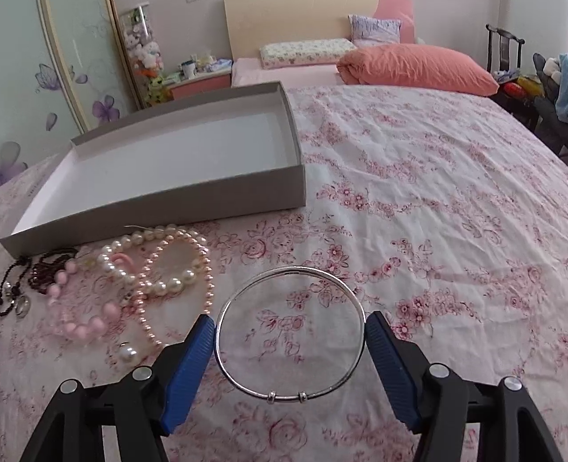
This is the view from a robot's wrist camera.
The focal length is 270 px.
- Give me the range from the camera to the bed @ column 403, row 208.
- about 180 millimetres
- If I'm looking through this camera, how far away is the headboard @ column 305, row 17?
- about 1608 millimetres
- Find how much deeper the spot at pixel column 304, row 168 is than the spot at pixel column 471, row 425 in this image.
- about 86 millimetres
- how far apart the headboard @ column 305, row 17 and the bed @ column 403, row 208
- about 2150 millimetres
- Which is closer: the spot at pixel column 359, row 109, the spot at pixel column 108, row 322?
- the spot at pixel column 108, row 322
